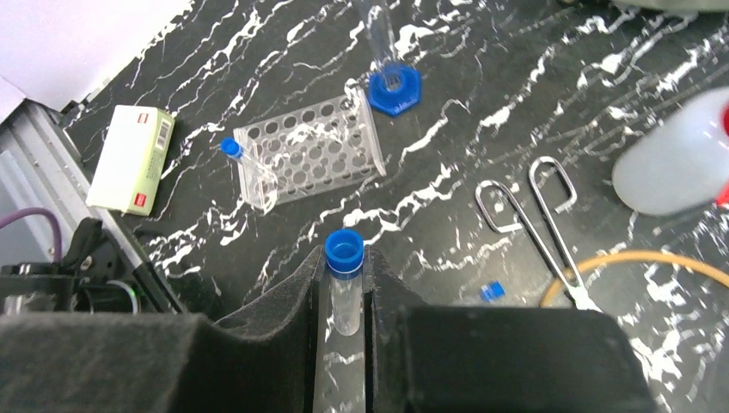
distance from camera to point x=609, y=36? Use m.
~0.34 m
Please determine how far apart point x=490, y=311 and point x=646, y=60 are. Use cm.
~40 cm
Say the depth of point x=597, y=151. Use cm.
~32 cm
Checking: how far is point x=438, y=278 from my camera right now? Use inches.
~13 in
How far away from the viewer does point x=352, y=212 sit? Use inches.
~14 in
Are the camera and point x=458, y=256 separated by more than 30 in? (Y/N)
N
